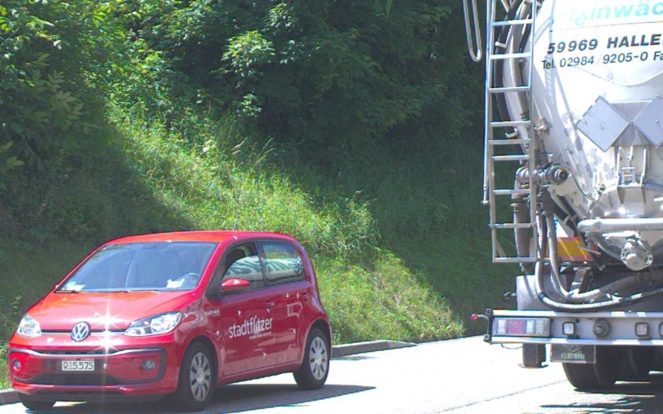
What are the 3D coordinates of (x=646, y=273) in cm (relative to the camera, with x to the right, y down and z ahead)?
(229, 48, 1494)

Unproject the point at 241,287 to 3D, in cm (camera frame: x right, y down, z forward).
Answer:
(-76, 68, 1717)

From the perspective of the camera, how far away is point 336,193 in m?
30.8

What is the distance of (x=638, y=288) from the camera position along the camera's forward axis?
15.5m

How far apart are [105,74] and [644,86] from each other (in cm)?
1099

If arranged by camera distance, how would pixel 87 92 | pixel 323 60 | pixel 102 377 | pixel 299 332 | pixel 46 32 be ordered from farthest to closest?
1. pixel 323 60
2. pixel 87 92
3. pixel 46 32
4. pixel 299 332
5. pixel 102 377

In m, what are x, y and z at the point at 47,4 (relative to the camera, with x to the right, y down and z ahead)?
(-3.31, -2.34, 23.69)

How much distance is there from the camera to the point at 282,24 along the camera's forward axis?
31567mm

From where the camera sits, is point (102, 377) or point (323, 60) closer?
point (102, 377)

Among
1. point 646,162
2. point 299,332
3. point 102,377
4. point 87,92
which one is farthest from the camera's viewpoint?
point 87,92

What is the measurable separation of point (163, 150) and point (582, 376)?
1199 centimetres

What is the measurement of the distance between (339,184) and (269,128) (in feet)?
4.66

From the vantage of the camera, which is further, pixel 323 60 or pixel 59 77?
pixel 323 60

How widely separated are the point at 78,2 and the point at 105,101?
1358 millimetres

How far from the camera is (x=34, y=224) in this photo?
917 inches

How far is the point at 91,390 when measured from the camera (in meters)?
16.7

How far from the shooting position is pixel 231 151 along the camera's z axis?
29.1m

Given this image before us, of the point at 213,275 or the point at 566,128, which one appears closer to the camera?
the point at 566,128

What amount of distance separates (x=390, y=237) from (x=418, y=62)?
4.80 m

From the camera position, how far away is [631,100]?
15.0 m

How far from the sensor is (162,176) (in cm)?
2766

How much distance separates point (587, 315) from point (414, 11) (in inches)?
712

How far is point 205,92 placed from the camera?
3050cm
